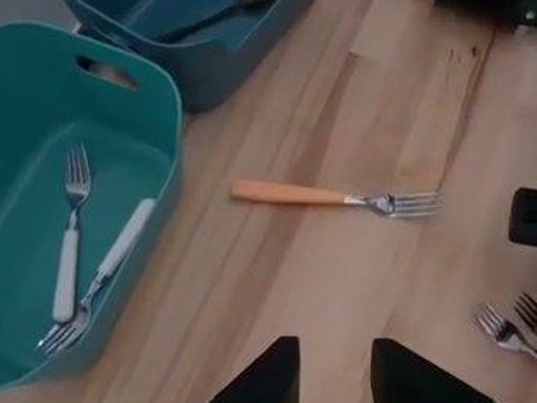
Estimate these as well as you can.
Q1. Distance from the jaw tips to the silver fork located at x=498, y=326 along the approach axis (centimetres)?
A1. About 32.9 centimetres.

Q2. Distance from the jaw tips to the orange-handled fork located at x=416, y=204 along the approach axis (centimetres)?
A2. About 40.1 centimetres.

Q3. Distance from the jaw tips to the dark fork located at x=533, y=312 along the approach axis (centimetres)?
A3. About 33.7 centimetres.

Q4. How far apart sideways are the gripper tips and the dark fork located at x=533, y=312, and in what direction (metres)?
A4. Roughly 0.209 metres right for the dark fork located at x=533, y=312.

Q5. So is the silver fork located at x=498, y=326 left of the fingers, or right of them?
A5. My answer: right.

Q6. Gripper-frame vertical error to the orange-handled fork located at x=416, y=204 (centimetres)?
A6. The TCP, moving up or down in the gripper's frame to center on the orange-handled fork located at x=416, y=204, needs to go 4.8 centimetres down.

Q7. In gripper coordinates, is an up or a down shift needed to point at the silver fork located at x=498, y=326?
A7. In the gripper's frame, the vertical direction toward the silver fork located at x=498, y=326 is down.

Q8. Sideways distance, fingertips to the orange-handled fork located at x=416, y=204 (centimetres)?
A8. Best guess: 10.7 centimetres right.

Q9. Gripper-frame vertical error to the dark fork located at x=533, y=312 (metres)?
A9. In gripper coordinates, the vertical correction needed to align with the dark fork located at x=533, y=312 is 0.136 metres down.

